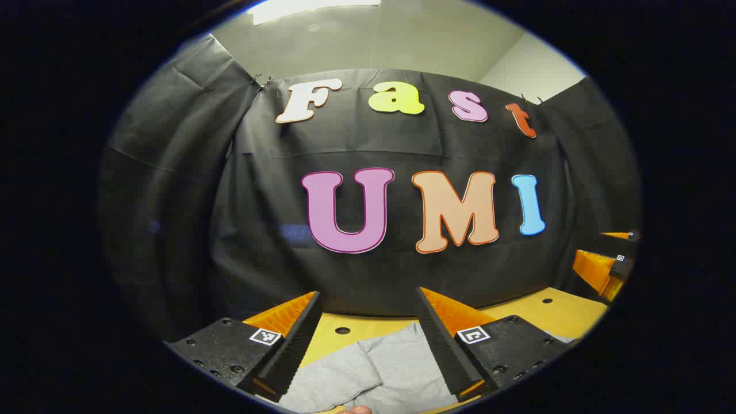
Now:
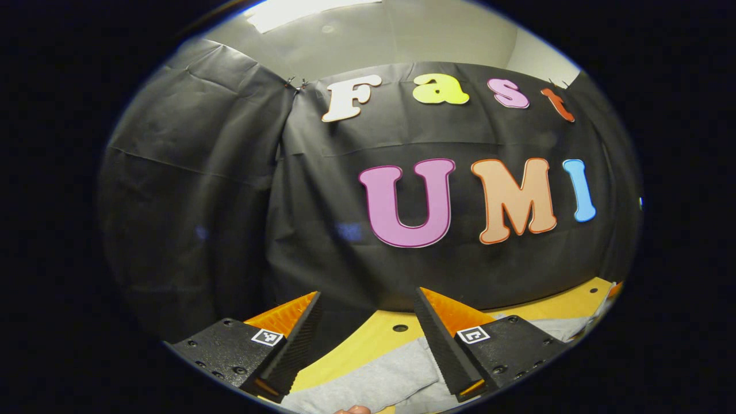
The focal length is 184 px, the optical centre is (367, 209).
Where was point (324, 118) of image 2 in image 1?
[278, 119]
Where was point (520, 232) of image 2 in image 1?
[458, 243]
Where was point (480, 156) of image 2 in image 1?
[424, 167]
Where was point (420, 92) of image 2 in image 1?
[376, 99]
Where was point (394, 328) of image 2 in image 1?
[337, 330]
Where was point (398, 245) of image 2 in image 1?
[336, 250]
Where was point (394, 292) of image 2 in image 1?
[334, 295]
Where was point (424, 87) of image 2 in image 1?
[382, 95]
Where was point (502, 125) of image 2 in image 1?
[452, 138]
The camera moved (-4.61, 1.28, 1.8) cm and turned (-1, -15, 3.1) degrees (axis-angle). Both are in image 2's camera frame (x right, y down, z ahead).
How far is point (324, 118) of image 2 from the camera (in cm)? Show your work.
Same point in image 1: (278, 119)
Lens distortion: too large to triangulate
Estimated depth ≈ 76.3 cm
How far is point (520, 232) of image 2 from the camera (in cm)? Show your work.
Same point in image 1: (458, 243)
Lens distortion: too large to triangulate
Estimated depth ≈ 46.0 cm
